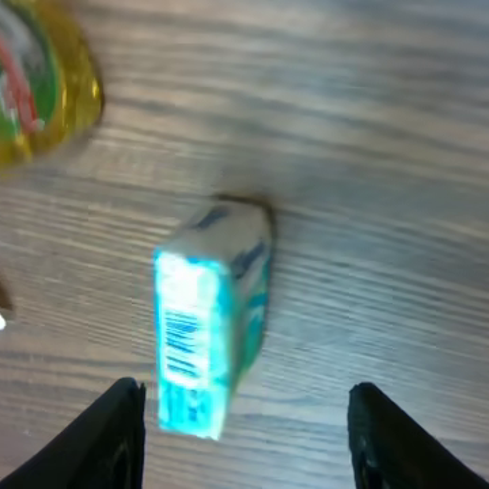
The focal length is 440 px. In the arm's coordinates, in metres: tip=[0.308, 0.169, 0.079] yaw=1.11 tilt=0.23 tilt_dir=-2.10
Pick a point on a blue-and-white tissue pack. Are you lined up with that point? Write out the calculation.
Blue-and-white tissue pack: pixel (212, 260)
Spot straight below the gripper: (309, 243)
Error right in the picture ~ -0.023 m
Error up in the picture ~ 0.014 m (measured parallel to the ground, though from here the point appears below the landing spot)
Picture right, in the arm's axes = (cos(yaw), sin(yaw)) = (cos(1.11), sin(1.11)) = (0.445, 0.896)
Picture up, in the arm's axes = (-sin(yaw), cos(yaw)) = (-0.896, 0.445)
Move = error right * picture right + error up * picture up = -0.023 * (0.445, 0.896) + 0.014 * (-0.896, 0.445) = (-0.023, -0.014) m
New position = tip + move = (0.308, 0.169) + (-0.023, -0.014) = (0.285, 0.155) m
Length of the move = sqrt((-0.023)**2 + (-0.014)**2) = 0.027 m
Lined up (within 0.02 m)? 0.027 >= 0.02, so no
